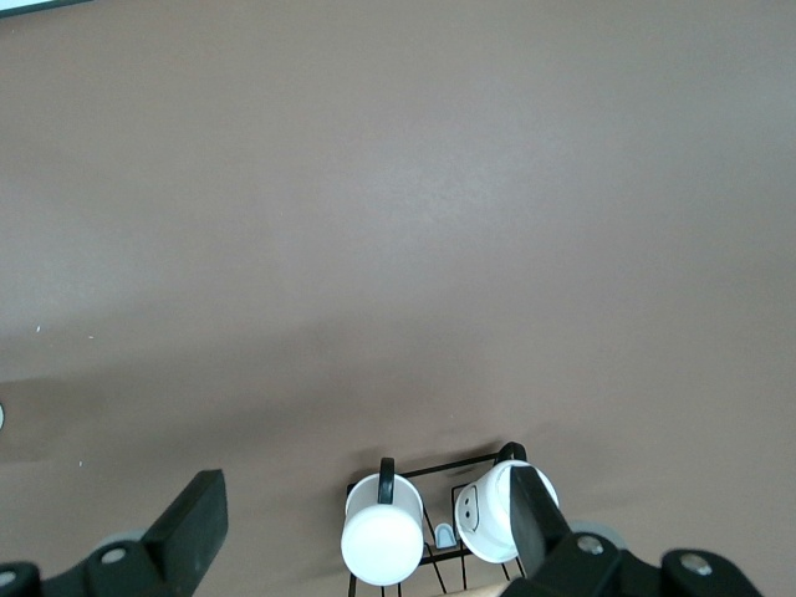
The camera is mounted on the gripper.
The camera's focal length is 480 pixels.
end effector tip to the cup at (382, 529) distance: 14.6 in.
